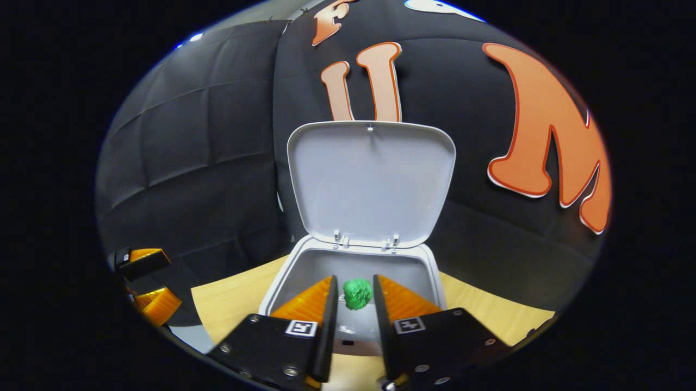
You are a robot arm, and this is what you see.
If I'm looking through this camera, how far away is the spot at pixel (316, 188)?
0.235 m.
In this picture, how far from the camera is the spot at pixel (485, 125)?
0.215 m.
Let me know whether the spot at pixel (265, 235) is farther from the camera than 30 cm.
Yes.
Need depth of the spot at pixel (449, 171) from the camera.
0.205 m.
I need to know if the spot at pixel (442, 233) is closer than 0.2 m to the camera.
No.
